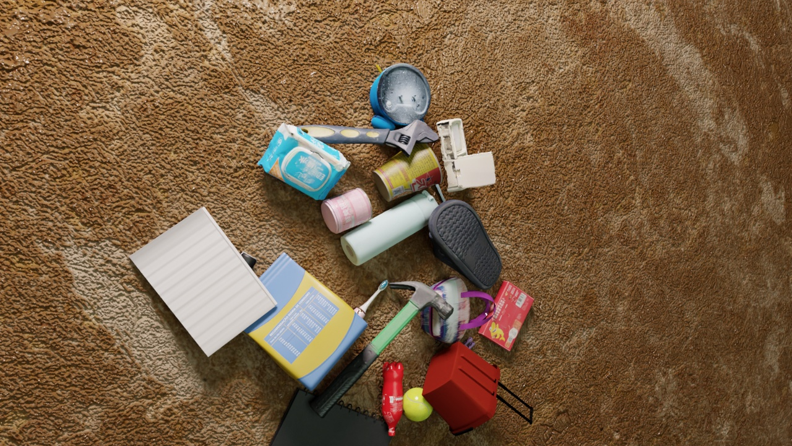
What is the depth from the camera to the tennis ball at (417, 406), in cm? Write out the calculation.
Opposite edges: (417, 387), (417, 421)
Physical size parallel to the image plane: about 7.0 cm
Apparent size = 421 - 387 = 34 px
Focal length: about 570 px
Depth = focal length * physical size / apparent size = 570 * 7.0 / 34 = 117.4 cm
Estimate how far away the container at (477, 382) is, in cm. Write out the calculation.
Opposite edges: (460, 342), (530, 424)
Physical size parallel to the image plane: about 21.8 cm
Apparent size = sqrt((530 - 460)^2 + (424 - 342)^2) = 108 px
Depth = focal length * physical size / apparent size = 570 * 21.8 / 108 = 115.1 cm
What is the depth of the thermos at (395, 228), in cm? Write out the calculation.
Opposite edges: (344, 254), (435, 200)
Physical size parallel to the image plane: about 20.6 cm
Apparent size = sqrt((435 - 344)^2 + (254 - 200)^2) = 106 px
Depth = focal length * physical size / apparent size = 570 * 20.6 / 106 = 110.8 cm
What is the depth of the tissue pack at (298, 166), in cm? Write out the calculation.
Opposite edges: (269, 143), (337, 181)
Physical size parallel to the image plane: about 14.0 cm
Apparent size = sqrt((337 - 269)^2 + (181 - 143)^2) = 78 px
Depth = focal length * physical size / apparent size = 570 * 14.0 / 78 = 102.3 cm
